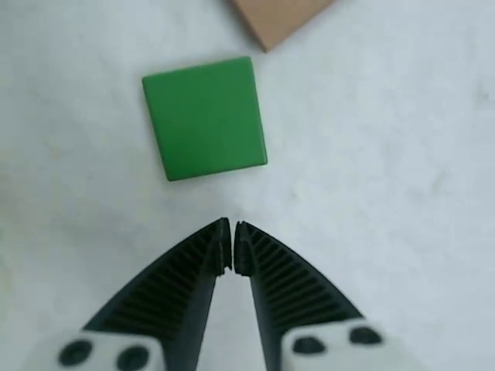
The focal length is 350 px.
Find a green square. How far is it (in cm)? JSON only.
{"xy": [205, 117], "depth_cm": 11.3}
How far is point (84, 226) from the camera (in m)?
0.135
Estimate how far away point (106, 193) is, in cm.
13.1
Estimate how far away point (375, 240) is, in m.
0.138
